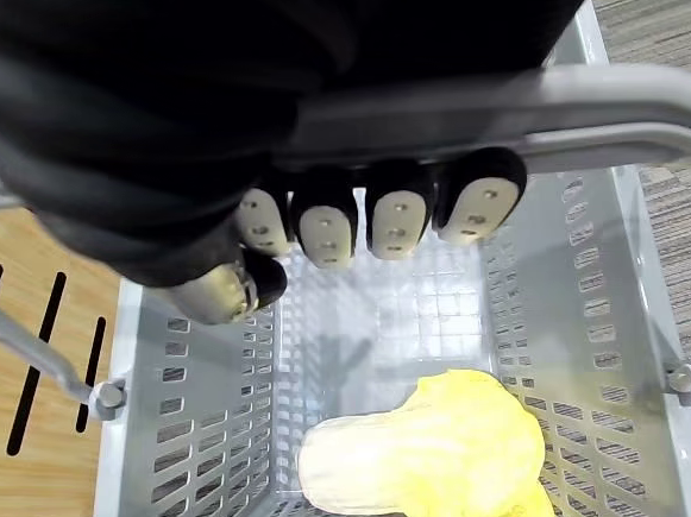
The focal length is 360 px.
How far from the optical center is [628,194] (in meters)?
0.165

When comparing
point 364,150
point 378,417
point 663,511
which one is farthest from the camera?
point 378,417

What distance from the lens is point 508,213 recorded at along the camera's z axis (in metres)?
0.089

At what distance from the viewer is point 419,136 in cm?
7.6

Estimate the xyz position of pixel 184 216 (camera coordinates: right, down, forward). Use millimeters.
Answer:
(-27, -7, 59)

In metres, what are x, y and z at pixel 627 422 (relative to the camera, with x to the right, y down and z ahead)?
(0.126, 0.074, 0.163)

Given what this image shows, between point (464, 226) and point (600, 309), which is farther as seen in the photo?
point (600, 309)

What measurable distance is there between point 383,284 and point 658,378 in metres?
0.231

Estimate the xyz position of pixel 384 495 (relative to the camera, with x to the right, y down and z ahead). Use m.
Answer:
(0.030, 0.180, 0.268)

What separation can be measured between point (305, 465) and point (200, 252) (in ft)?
0.942

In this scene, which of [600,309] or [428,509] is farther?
[428,509]

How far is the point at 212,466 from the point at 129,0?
265mm

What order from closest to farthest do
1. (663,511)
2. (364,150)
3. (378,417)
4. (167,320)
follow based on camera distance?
1. (364,150)
2. (663,511)
3. (167,320)
4. (378,417)

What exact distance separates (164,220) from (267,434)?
1.015 ft

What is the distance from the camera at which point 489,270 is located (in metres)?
0.327

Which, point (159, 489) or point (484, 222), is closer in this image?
point (484, 222)

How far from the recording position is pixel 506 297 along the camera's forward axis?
0.296 metres

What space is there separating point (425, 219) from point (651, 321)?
125 mm

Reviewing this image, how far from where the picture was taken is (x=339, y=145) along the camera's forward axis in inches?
3.08

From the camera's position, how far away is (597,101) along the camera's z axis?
71 millimetres

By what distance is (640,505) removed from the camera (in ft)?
0.516

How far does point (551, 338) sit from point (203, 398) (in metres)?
0.227

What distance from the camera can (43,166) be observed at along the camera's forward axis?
0.048 metres
